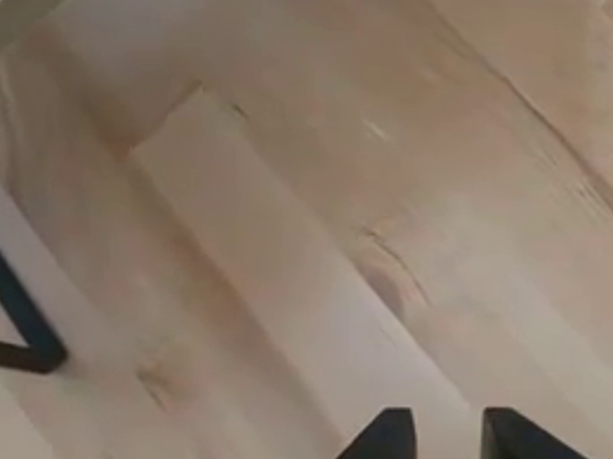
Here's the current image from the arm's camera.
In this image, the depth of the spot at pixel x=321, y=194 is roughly 31cm.
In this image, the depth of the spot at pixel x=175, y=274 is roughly 32cm.
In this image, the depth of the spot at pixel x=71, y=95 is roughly 35cm.
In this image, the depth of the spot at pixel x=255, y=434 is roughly 29cm.
